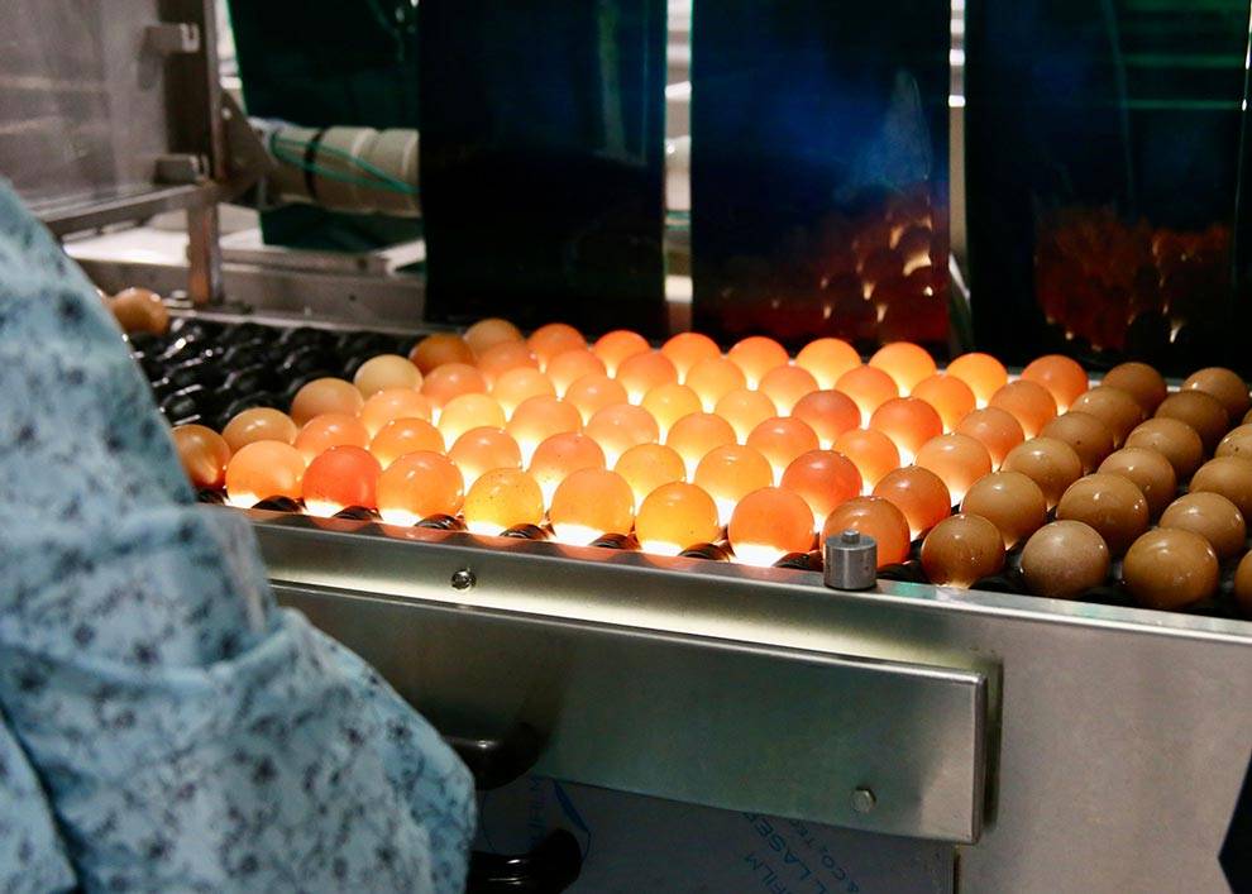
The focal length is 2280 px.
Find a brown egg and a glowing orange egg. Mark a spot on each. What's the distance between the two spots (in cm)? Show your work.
Brown egg: pixel (1107, 508), depth ≈ 122.0 cm
Glowing orange egg: pixel (770, 526), depth ≈ 121.4 cm
Gap across the image ≈ 18.1 cm
Depth gap = 122.0 - 121.4 = 0.6 cm
Distance = √(gap across the image² + depth gap²) = √(18.1² + 0.6²) = 18.1 cm
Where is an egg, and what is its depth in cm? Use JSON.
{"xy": [1170, 569], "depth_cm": 115.0}
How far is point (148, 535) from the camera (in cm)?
75.4
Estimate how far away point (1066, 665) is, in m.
1.10
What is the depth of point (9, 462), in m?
0.75
